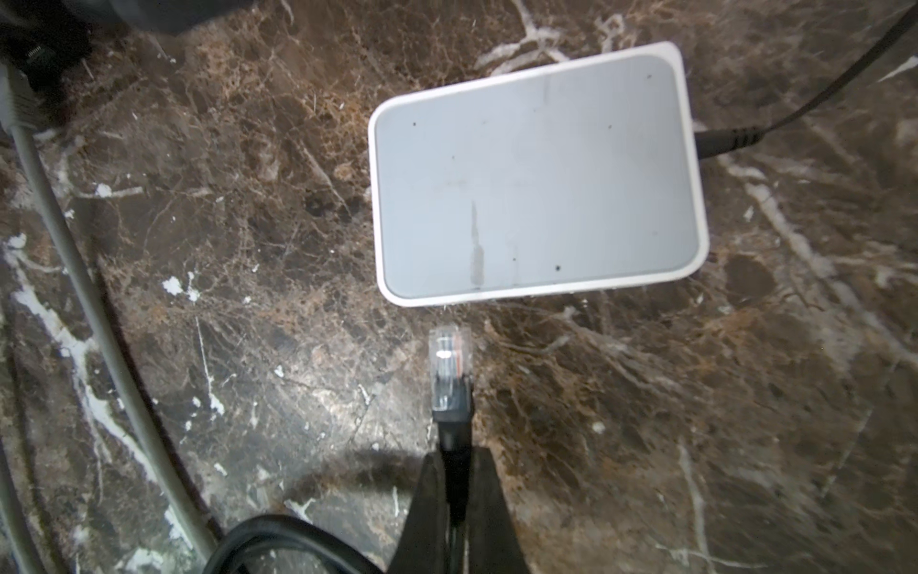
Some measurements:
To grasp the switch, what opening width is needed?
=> 7.3 cm
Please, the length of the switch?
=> 10.5 cm
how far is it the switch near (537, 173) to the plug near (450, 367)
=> 6.6 cm
